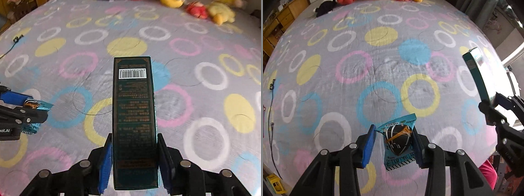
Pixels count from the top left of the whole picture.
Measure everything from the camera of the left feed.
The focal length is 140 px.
**Jaw opening for the long dark green carton seen at (133, 112)?**
Looks like 3.4 cm.

**How far from the crumpled blue packet seen at (38, 105) is the long dark green carton seen at (133, 112)?**
13.3 cm

